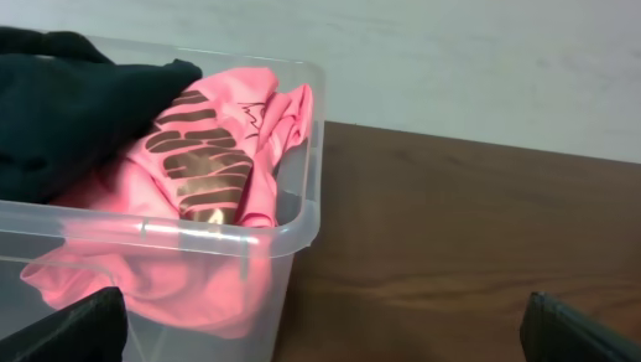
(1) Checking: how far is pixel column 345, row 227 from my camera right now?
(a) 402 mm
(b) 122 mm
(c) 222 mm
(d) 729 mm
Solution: a
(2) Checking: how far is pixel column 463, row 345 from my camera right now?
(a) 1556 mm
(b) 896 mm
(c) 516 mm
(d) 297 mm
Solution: d
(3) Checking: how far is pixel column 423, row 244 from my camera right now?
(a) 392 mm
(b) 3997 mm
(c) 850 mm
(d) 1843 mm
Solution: a
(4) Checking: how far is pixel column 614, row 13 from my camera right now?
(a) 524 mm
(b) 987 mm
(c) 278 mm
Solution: a
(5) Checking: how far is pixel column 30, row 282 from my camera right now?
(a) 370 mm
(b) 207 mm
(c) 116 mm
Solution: b
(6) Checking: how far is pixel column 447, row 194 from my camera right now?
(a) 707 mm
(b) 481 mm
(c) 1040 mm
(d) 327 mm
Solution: b
